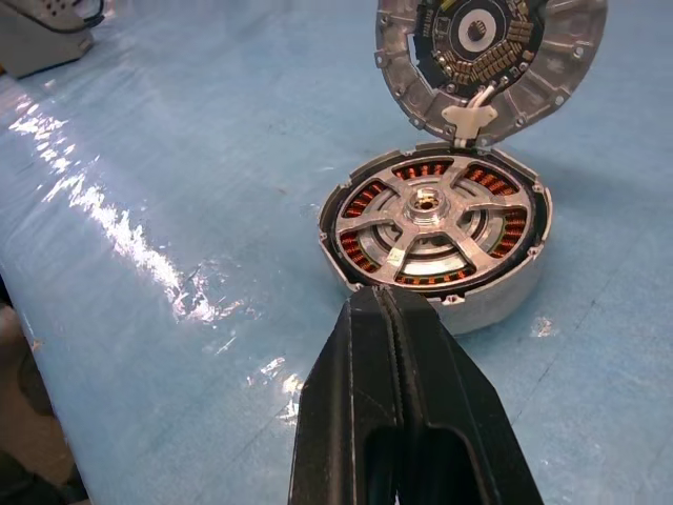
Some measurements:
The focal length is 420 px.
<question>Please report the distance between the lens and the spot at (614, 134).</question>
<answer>227 millimetres</answer>
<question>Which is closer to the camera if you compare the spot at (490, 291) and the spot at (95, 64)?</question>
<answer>The spot at (490, 291)</answer>
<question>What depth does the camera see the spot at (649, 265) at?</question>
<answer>174 millimetres</answer>
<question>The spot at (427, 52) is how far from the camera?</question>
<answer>191 millimetres</answer>
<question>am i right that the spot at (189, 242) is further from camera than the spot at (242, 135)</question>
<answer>No</answer>
